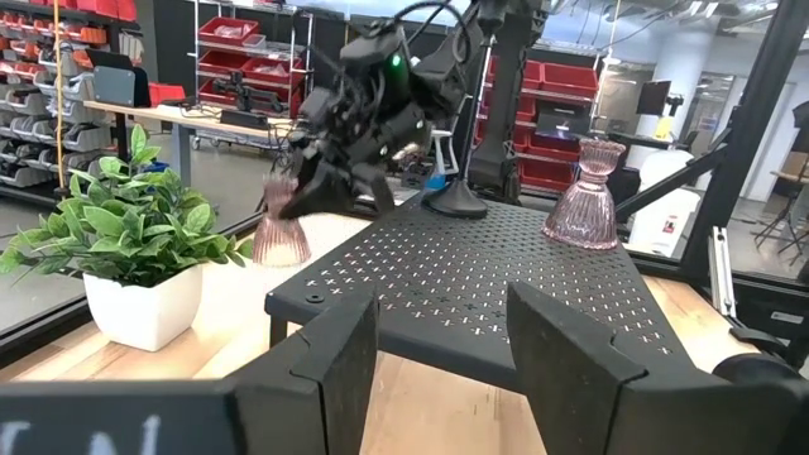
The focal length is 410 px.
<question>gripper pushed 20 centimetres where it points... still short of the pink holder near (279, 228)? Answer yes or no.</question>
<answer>Yes.</answer>
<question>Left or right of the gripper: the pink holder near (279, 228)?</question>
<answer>Left.</answer>
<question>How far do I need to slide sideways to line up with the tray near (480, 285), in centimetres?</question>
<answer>3.5 centimetres right.</answer>
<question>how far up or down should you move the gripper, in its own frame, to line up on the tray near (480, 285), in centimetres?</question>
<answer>6.4 centimetres down.</answer>
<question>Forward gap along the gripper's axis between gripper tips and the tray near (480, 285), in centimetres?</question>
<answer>About 13.4 centimetres.</answer>
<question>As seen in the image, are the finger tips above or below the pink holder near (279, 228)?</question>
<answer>Below.</answer>
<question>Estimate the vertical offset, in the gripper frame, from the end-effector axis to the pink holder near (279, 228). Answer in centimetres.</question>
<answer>9.6 centimetres down.</answer>
